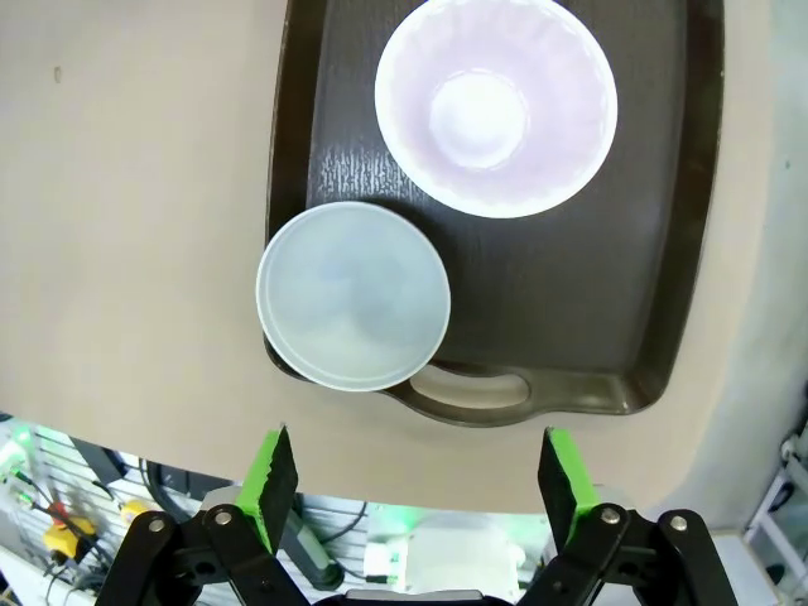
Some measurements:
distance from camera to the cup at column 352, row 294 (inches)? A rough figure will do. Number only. 12
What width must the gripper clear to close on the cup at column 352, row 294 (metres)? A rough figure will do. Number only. 0.12
